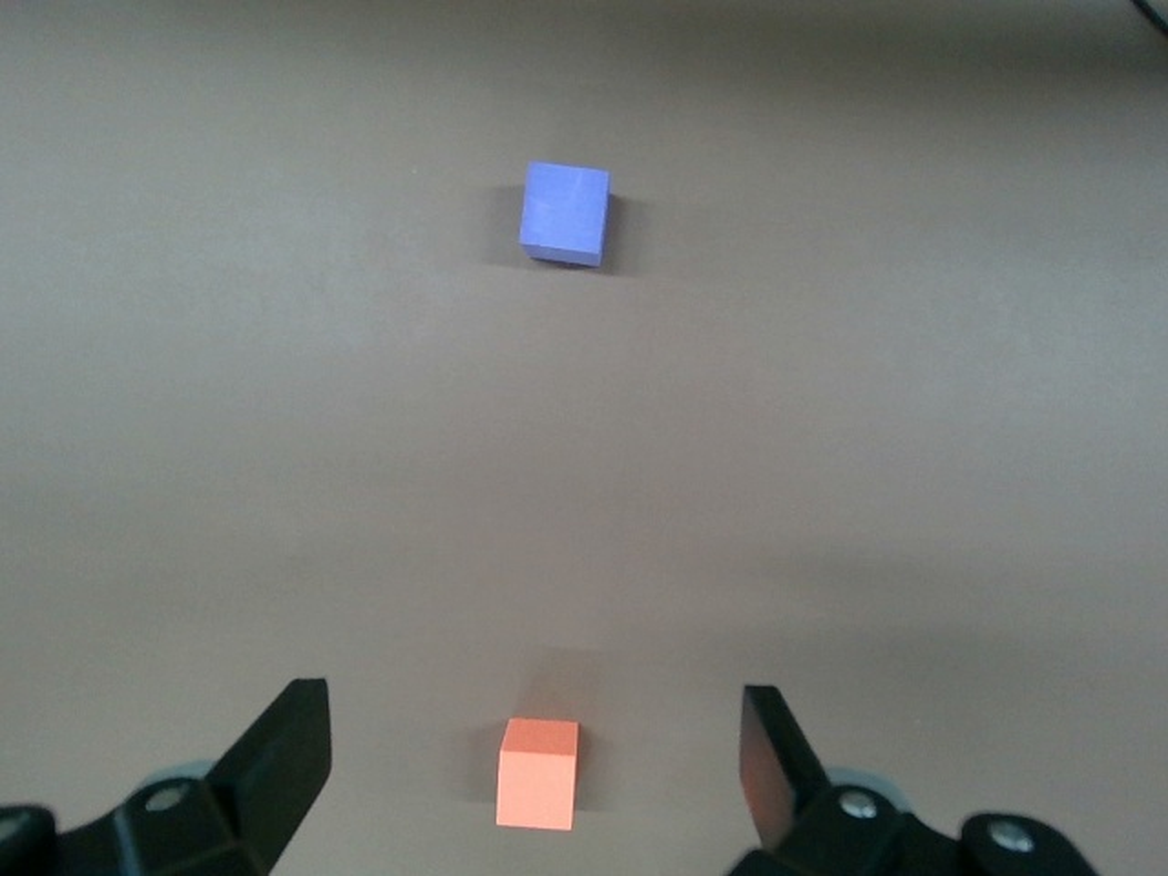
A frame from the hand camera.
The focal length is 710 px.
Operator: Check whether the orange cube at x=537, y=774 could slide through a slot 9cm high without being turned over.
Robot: Yes.
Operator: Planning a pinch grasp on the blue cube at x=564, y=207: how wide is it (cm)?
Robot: 6.0cm.
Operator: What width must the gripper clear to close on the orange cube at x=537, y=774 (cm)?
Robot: 6.1cm.
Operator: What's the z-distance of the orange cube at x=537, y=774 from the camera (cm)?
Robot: 55.7cm.
